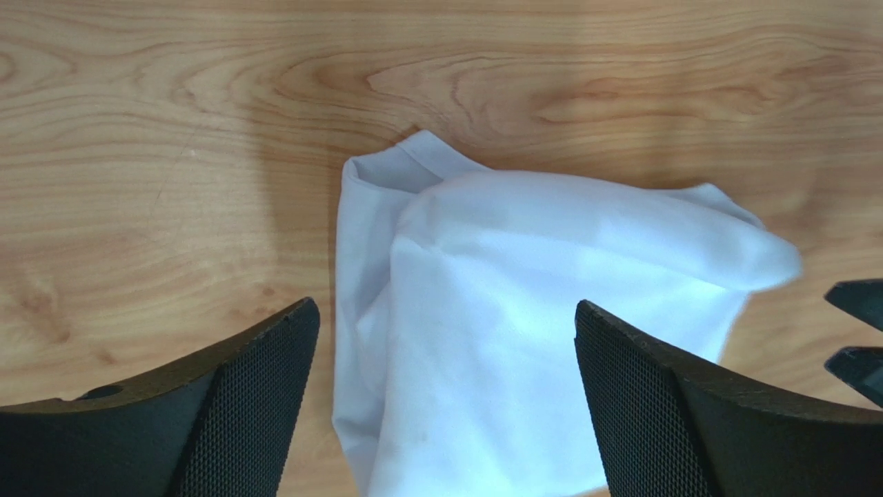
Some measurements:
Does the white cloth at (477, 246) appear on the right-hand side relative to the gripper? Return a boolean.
true
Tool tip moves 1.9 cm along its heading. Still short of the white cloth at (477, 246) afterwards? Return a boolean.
true
